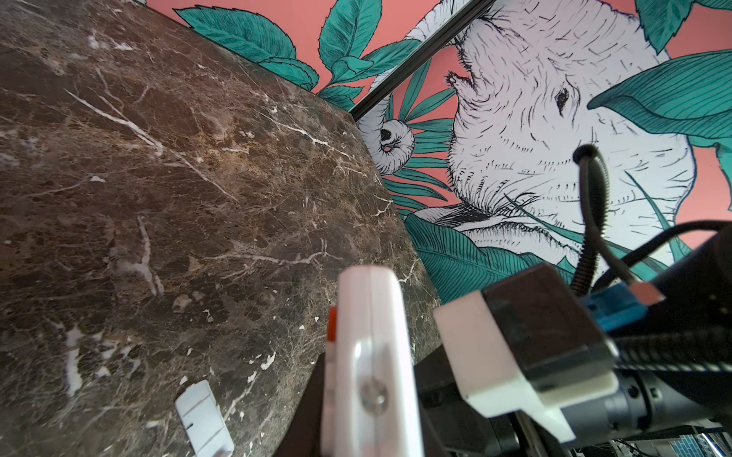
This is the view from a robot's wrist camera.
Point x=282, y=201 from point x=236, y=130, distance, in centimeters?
11.9 cm
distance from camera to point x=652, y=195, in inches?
21.9 in
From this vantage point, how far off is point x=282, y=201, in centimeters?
39.3 cm
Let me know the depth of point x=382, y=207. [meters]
0.695 m
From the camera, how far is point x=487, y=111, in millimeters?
702 mm
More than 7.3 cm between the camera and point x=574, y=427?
yes
